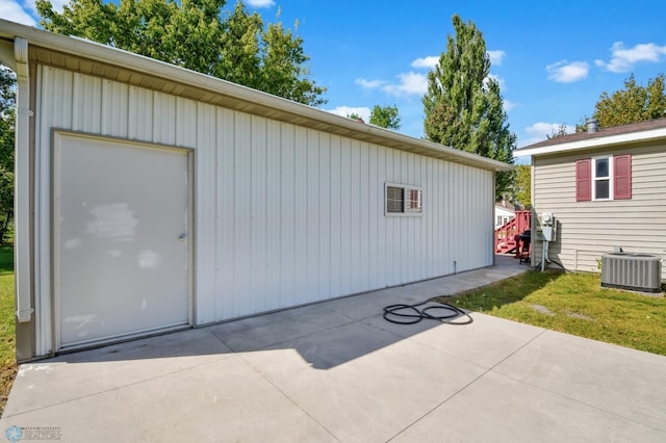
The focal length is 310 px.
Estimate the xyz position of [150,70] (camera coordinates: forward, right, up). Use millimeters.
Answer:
(2859, -1680, 1393)

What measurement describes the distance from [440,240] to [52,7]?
16914mm

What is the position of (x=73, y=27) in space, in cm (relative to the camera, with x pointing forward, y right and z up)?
(1235, -1032, 771)

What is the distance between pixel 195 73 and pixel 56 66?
45.3 inches

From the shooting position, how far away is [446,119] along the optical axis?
17438 mm

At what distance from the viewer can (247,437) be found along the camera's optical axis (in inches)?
70.6

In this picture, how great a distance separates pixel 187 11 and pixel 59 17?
4.85 m

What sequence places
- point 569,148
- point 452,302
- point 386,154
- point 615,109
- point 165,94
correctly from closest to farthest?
point 165,94 → point 452,302 → point 386,154 → point 569,148 → point 615,109

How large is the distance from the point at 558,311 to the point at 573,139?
5173mm

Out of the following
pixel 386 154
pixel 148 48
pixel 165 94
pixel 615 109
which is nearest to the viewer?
pixel 165 94

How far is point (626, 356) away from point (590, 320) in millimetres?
1159

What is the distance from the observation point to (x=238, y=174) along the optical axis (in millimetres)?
3902

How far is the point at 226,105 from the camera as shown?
3.77 metres

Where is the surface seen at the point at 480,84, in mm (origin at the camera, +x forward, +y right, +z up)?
(17500, 8292, 7706)

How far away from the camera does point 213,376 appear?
2486mm

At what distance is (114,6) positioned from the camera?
1210 centimetres

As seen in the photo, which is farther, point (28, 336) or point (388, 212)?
point (388, 212)

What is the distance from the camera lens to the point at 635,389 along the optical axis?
234 cm

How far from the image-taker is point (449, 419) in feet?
6.48

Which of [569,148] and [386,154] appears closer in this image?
[386,154]

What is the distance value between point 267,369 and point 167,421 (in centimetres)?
84

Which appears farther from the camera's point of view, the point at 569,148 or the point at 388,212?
the point at 569,148

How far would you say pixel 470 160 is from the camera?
7.14 m
